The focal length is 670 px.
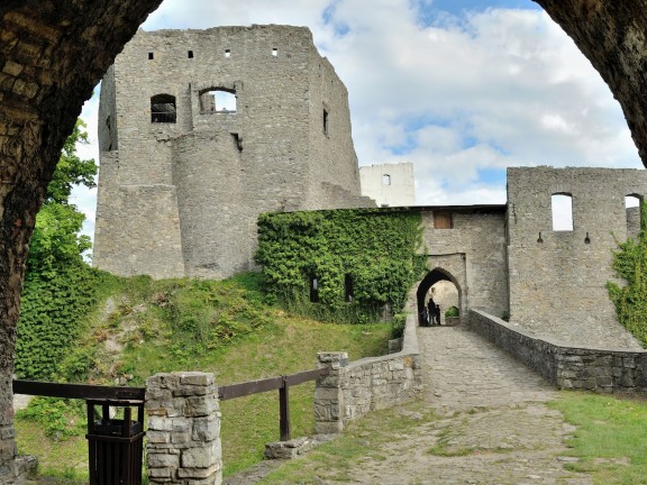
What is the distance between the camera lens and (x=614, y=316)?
2644cm

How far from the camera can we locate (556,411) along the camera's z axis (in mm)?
11122

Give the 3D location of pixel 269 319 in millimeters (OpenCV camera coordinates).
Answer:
(-1946, 2775, 24091)

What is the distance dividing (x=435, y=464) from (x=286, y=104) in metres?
23.5

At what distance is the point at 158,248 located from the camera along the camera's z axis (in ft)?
91.3

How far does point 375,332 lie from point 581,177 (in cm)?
1120

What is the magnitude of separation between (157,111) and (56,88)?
27.9 metres

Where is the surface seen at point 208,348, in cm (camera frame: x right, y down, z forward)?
(-378, 351, 2221)

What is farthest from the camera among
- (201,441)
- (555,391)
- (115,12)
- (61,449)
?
(61,449)

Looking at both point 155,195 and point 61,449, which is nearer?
point 61,449

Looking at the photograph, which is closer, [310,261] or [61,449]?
[61,449]

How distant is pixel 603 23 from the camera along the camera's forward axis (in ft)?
10.5

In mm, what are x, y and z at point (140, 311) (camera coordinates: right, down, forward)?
(-6443, 2459, 24068)

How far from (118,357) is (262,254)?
752cm

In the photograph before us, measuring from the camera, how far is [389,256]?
26825 millimetres

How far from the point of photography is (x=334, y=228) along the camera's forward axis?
89.3 ft

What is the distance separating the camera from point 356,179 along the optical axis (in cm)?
3742

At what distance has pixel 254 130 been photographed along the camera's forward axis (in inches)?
1191

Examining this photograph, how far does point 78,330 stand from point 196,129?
36.5ft

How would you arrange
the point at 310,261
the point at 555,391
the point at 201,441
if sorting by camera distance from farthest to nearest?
the point at 310,261 > the point at 555,391 > the point at 201,441

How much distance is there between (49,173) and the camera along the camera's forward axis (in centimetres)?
549

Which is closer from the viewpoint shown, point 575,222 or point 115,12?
point 115,12

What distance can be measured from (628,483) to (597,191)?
72.6 ft
